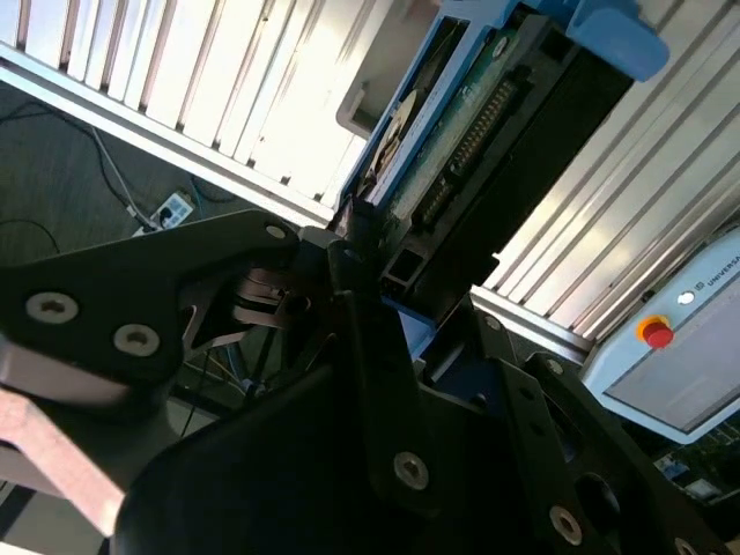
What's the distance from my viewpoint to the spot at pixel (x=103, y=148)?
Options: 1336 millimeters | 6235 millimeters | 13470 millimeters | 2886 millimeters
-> 1336 millimeters
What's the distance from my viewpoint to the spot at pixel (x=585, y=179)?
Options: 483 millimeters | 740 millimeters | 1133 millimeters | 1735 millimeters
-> 483 millimeters
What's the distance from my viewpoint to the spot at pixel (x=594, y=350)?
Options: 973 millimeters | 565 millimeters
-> 565 millimeters
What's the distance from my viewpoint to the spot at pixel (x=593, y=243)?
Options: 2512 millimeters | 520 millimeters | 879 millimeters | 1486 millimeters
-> 520 millimeters
